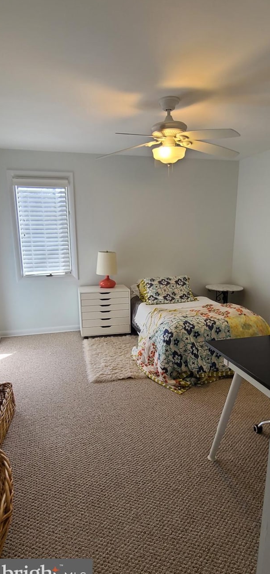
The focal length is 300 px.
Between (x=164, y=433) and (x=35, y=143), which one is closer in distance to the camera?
(x=164, y=433)

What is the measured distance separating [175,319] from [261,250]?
77.9 inches

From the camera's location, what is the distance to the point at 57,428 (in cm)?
212

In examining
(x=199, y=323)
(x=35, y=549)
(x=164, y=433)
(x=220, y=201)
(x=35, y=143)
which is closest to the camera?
(x=35, y=549)

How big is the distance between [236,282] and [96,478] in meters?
3.64

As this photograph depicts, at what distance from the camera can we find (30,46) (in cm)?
161

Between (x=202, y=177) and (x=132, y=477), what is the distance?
3.86 meters

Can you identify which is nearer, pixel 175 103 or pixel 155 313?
pixel 175 103

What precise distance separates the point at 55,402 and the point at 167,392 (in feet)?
3.10

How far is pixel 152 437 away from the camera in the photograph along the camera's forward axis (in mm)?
2013

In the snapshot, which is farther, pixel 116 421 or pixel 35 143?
pixel 35 143

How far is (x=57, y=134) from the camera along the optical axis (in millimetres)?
3107

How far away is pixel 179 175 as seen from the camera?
13.8 ft

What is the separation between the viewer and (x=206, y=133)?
84.8 inches

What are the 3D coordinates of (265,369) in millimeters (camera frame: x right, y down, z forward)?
(570, 361, 1296)

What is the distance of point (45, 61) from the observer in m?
1.75

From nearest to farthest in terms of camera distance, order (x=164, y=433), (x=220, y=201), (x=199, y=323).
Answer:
(x=164, y=433)
(x=199, y=323)
(x=220, y=201)

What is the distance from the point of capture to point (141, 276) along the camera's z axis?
436 cm

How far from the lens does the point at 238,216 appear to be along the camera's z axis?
4.50 metres

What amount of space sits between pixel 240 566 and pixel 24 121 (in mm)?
3373

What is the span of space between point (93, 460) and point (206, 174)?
3880 millimetres

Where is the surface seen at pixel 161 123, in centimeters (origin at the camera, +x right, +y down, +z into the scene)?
(19, -118, 217)

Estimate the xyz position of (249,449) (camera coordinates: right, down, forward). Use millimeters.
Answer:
(735, 1040, 1899)
